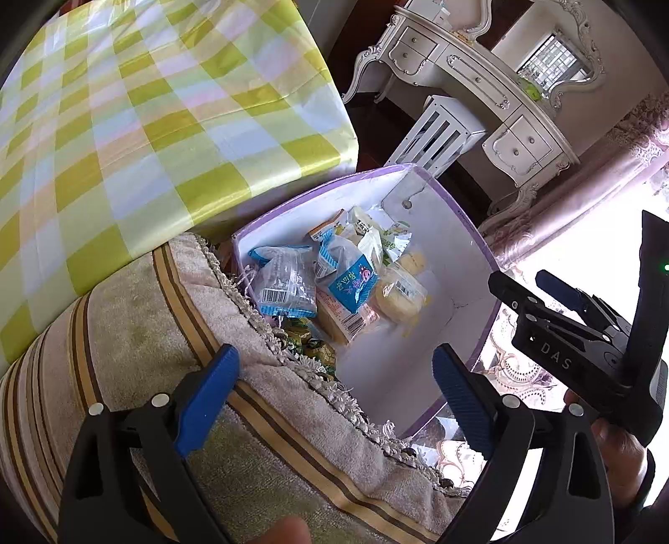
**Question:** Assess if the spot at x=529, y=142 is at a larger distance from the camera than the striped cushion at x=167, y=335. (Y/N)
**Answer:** Y

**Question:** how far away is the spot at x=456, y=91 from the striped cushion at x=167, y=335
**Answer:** 168.6cm

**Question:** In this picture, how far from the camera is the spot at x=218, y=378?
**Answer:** 8.5cm

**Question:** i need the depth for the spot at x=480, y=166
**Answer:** 141.2cm

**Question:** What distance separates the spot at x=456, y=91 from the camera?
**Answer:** 108.5cm

